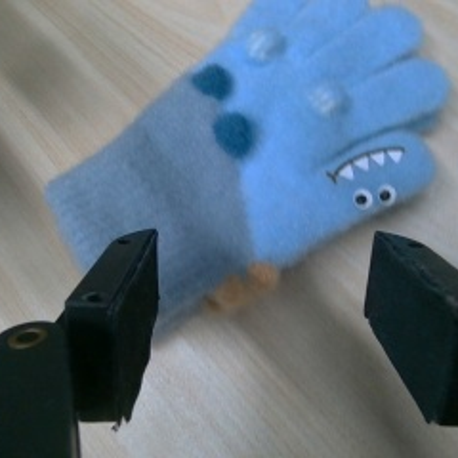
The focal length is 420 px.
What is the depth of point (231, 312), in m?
0.137
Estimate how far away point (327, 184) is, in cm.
12.6
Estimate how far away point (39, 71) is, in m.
0.182
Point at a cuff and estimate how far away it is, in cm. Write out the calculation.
Position in the image: (145, 203)
Edges: (114, 141), (222, 277)
Apparent span = sqrt((222 - 114)^2 + (277 - 141)^2) = 174 px
Actual span: about 5.5 cm
Depth = focal length * actual span / apparent span = 420 * 5.5 / 174 = 13.3 cm
